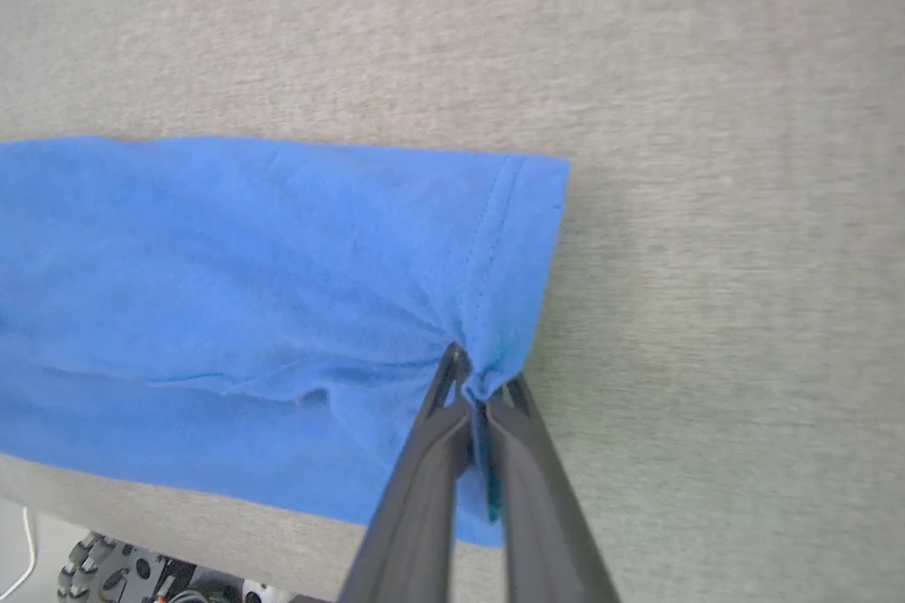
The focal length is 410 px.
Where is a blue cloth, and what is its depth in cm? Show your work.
Pixel: (215, 290)
Endpoints: (236, 497), (258, 140)
Size in the image = √((258 - 236)² + (497 - 140)²) = 358 px
True size ≈ 12.9 cm
Distance from the camera = focal length · true size / size in the image = 410 · 12.9 / 358 = 14.8 cm
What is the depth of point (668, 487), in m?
0.123
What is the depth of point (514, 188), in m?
0.109
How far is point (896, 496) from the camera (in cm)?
10.9
